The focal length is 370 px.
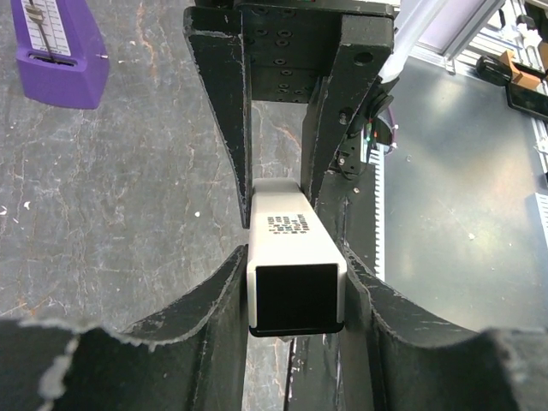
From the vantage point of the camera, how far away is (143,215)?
501 mm

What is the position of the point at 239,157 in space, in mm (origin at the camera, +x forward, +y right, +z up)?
(185, -17, 24)

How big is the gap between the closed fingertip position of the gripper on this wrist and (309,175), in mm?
60

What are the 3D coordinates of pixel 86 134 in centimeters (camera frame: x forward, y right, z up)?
(53.2, -26.2, 9.9)

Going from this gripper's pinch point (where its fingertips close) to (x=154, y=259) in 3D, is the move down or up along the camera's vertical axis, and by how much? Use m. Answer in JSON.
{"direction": "down", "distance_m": 0.049}

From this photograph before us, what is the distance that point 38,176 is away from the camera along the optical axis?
49.0 cm

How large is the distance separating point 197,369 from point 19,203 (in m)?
0.51

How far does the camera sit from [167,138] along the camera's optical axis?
0.56 meters

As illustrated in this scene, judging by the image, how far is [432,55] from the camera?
0.82 meters

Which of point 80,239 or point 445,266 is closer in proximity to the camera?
point 80,239

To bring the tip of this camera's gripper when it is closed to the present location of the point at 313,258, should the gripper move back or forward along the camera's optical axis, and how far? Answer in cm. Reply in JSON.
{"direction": "back", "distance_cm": 4.2}

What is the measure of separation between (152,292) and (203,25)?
39.0 centimetres

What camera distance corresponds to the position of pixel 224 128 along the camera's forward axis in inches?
6.85

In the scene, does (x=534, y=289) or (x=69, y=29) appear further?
(x=534, y=289)

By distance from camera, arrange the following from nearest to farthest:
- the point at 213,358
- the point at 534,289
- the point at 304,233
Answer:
the point at 213,358
the point at 304,233
the point at 534,289

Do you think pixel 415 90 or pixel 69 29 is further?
pixel 415 90

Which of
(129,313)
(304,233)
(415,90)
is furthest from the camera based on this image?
(415,90)

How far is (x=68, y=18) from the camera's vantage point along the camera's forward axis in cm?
45.8

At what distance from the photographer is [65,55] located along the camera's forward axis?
0.49 metres

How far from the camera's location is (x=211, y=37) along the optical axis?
134 millimetres

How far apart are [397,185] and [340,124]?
0.49 metres

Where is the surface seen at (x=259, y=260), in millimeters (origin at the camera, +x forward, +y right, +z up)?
(107, -4, -16)

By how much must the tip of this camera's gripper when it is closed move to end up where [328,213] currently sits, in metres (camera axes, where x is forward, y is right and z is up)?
(0.417, 0.076, 0.007)

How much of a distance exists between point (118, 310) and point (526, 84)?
97.8 centimetres

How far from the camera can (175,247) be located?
0.49 metres

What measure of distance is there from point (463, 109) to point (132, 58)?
2.145 feet

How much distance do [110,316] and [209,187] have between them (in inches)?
8.20
